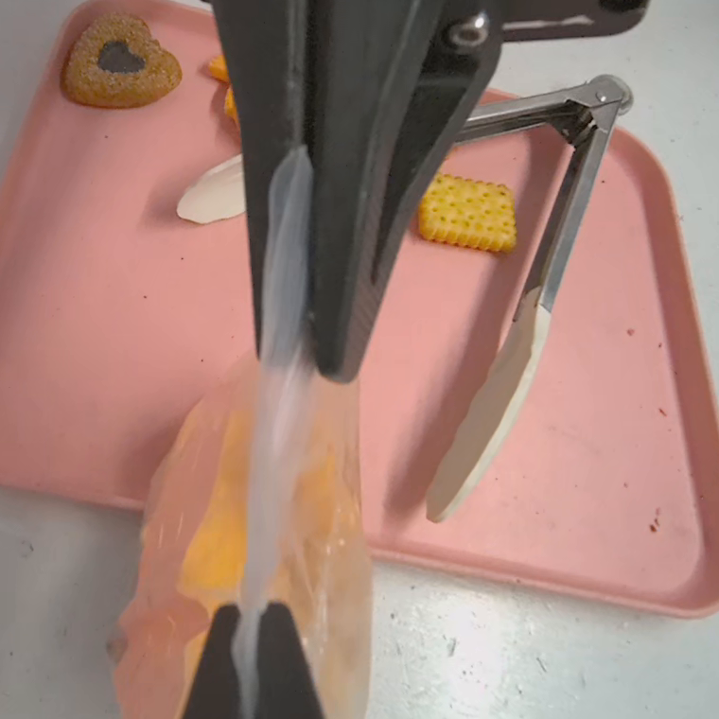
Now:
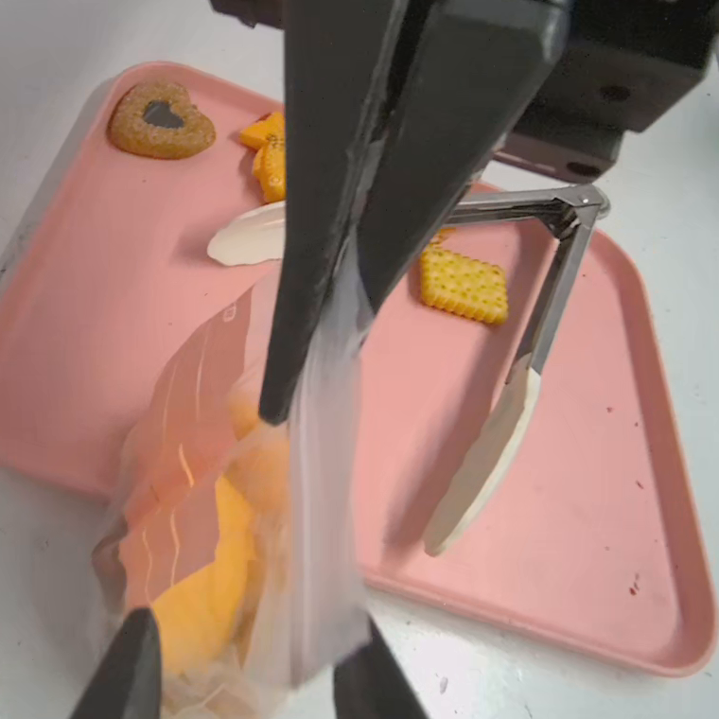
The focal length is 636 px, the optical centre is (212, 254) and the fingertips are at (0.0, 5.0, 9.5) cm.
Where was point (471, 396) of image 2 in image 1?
[476, 337]
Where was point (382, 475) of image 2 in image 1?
[383, 436]
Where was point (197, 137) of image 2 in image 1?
[160, 78]
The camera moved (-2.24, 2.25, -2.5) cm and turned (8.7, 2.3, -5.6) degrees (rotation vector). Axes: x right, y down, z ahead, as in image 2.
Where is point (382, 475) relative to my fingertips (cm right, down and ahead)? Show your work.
Match in image 1: (383, 436)
Lens distortion: small
Without the rotation = (383, 436) rotated by (-8.7, -2.3, 5.6) degrees = (341, 559)
Parallax in y = 559 - 475 = 84 px
Pixels from centre = 559 - 254 = 305 px
Depth = (focal length × move down - pixels from centre × move ahead) / parallax = (636 × 2.25 - 305 × (-2.5)) / 84 = (1431 - (-762.5)) / 84 = 2193.5 / 84 = 26.1 cm
Right of the camera ≈ 6.9 cm
Down from the camera ≈ 8.5 cm
From the fingertips = (right, down, depth) - fingertips = (6.9, 8.5, 26.1) - (0.0, 5.0, 9.5) = (6.9, 3.5, 16.6) cm
Would the fingertips close on that exact spot? no
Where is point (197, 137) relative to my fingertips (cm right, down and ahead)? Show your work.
Match in image 1: (160, 78)
Lens distortion: small
Without the rotation = (160, 78) rotated by (-8.7, -2.3, 5.6) degrees = (149, 173)
Parallax in x = 149 - 197 = -48 px
Pixels from centre = 149 - 212 = -63 px
Depth = (focal length × move right - pixels from centre × move ahead) / parallax = (636 × (-2.24) - (-63) × (-2.5)) / (-48) = (-1424.64 - 157.5) / (-48) = -1582.14 / (-48) = 33.0 cm
Right of the camera ≈ -0.8 cm
Down from the camera ≈ -5.7 cm
From the fingertips = (right, down, depth) - fingertips = (-0.8, -5.7, 33.0) - (0.0, 5.0, 9.5) = (-0.8, -10.7, 23.5) cm
Would the fingertips close on that exact spot? no
